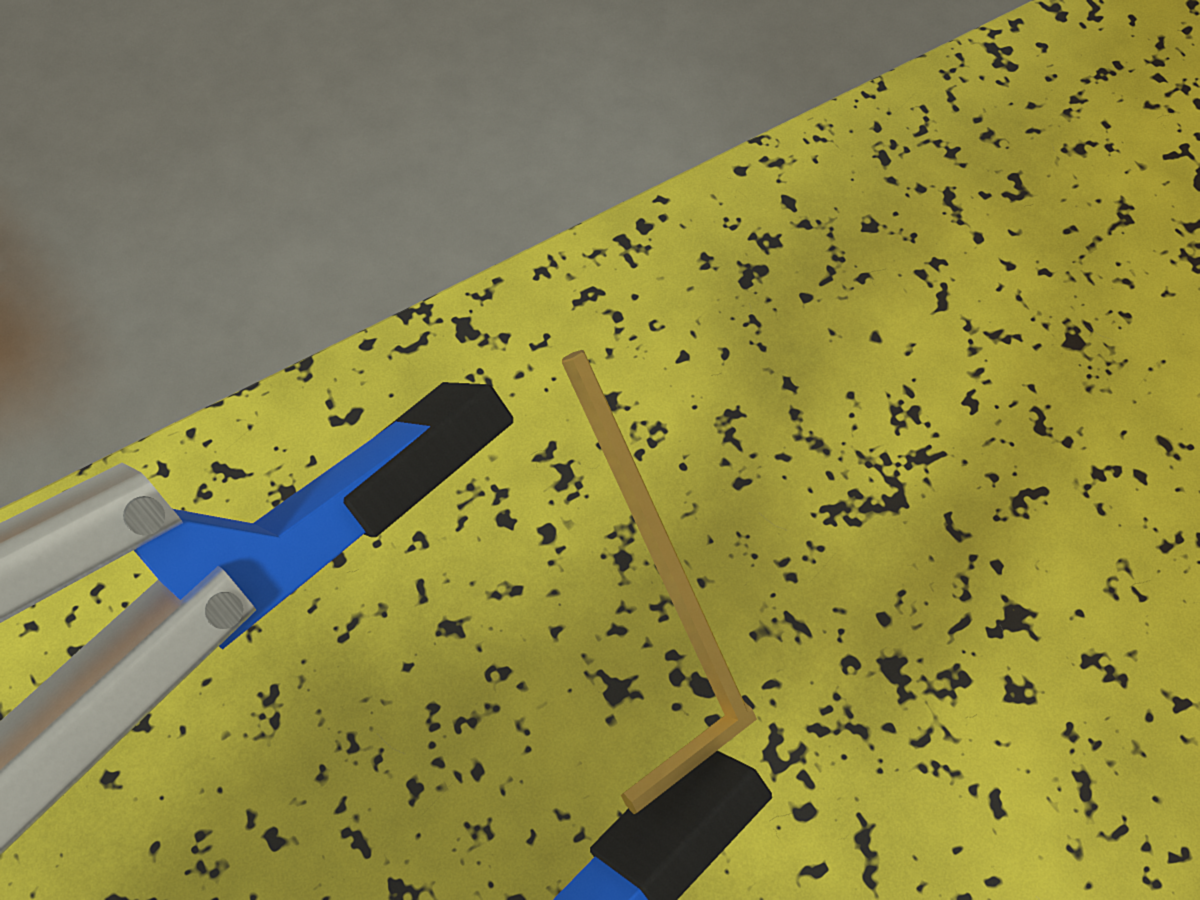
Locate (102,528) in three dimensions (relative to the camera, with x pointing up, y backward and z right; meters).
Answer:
(-0.009, -0.148, -0.058)

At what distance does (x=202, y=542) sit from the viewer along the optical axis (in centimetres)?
15.5

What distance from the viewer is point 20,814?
14.5 centimetres

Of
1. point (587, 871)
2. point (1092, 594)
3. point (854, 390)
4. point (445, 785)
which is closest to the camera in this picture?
point (587, 871)

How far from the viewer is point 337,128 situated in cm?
159.3

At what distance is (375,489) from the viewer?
164 mm

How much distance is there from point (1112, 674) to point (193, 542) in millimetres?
374

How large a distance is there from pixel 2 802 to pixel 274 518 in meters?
0.047

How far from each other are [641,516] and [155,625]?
73 mm

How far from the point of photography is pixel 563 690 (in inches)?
17.26

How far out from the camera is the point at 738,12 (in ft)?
5.527

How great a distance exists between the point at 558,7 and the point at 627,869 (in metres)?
1.632

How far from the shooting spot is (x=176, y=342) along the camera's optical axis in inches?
57.19

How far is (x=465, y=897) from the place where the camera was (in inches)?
16.07

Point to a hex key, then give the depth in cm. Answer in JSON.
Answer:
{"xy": [674, 585], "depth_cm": 19.5}

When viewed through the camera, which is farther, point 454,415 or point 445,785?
point 445,785

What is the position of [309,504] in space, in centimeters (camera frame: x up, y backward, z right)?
(-0.7, -16.5, -3.8)

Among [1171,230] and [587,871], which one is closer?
[587,871]
